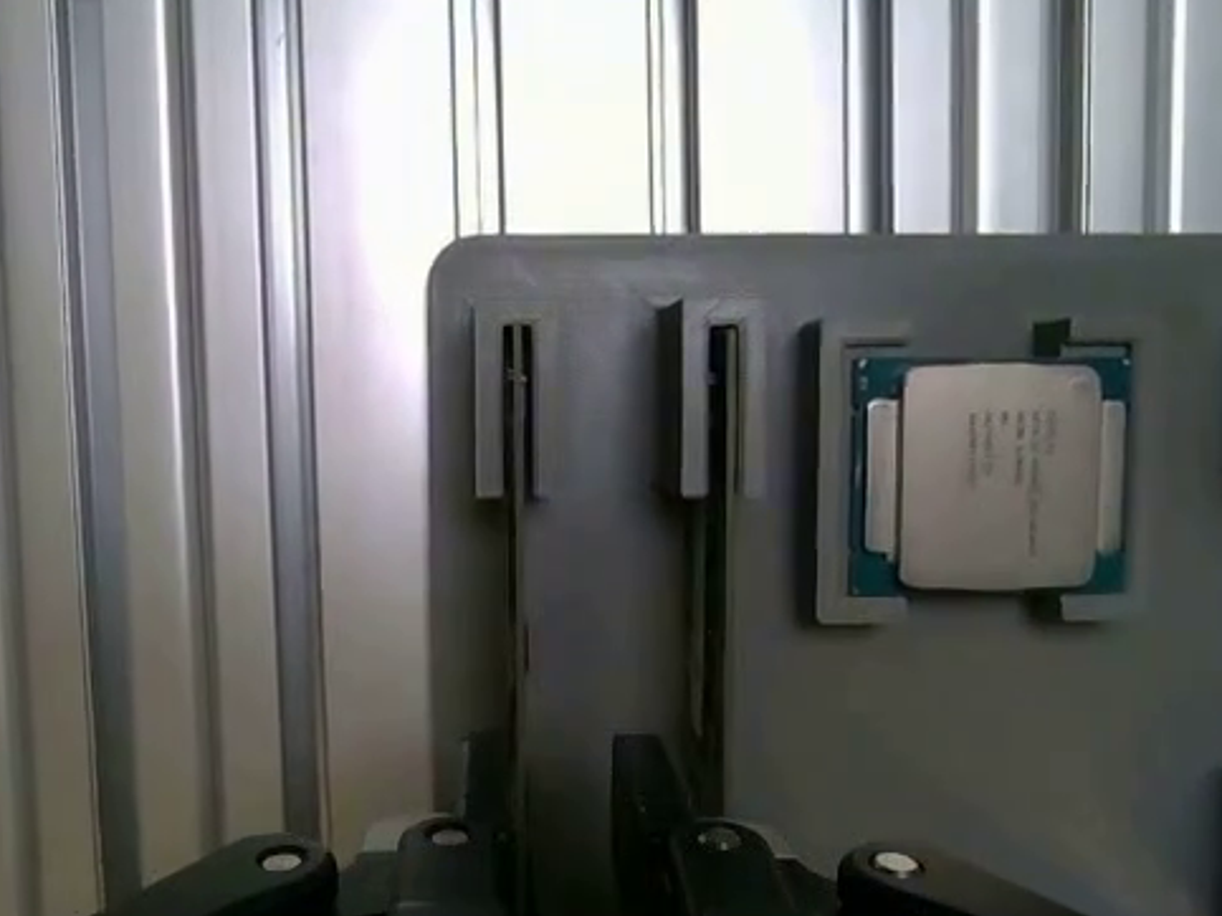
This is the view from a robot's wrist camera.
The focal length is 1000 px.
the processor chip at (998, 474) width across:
1.5 in
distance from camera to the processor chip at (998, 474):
7.3 in
